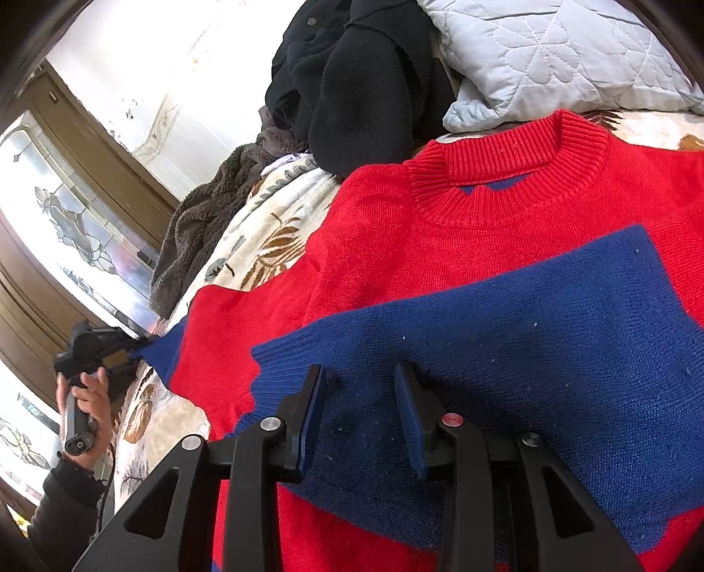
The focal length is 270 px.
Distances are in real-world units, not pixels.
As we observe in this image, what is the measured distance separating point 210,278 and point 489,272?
1.552ft

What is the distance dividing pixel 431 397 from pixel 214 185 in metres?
0.655

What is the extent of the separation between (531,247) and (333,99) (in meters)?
0.250

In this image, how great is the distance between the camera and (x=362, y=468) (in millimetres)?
94

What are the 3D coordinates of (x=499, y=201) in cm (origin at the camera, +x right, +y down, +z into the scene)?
(8.1, -5.6, 13.2)

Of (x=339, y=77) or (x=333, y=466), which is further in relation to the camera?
(x=339, y=77)

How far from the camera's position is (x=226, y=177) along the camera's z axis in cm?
51.9

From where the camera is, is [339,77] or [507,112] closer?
[507,112]

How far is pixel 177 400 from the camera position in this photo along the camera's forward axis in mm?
224

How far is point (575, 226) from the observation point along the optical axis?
95 mm

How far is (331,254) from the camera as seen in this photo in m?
0.155

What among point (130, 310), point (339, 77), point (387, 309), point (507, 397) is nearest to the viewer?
point (507, 397)

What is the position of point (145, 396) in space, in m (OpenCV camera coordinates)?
(-0.353, 0.160, 0.327)

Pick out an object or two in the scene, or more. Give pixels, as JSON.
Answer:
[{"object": "sweater", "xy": [484, 273]}]

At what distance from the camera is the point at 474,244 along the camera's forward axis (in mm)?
126

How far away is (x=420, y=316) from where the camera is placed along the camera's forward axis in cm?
11.0

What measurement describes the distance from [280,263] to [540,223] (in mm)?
260

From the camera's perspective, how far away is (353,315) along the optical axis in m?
0.126
